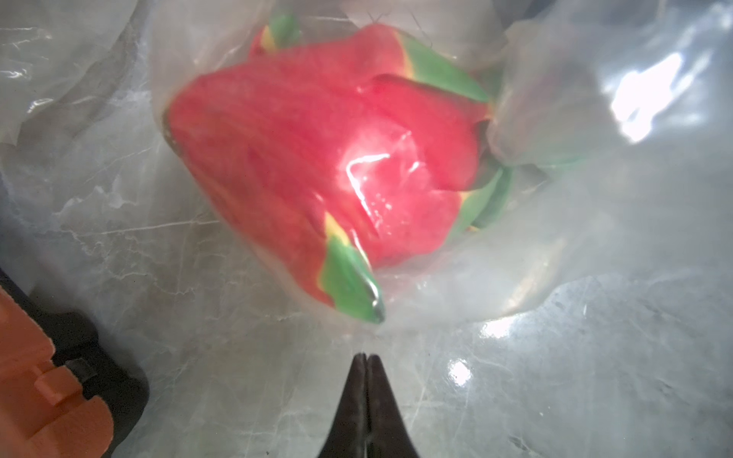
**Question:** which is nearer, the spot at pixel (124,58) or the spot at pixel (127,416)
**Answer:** The spot at pixel (127,416)

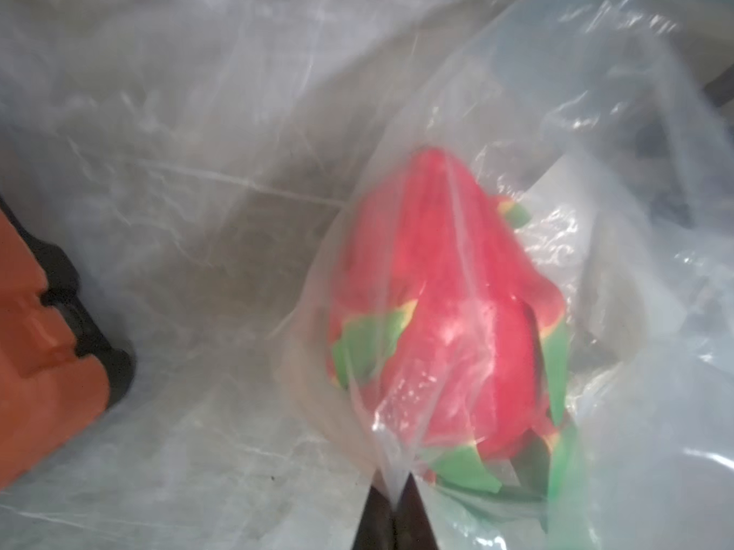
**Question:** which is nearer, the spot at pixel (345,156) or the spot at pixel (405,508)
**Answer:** The spot at pixel (405,508)

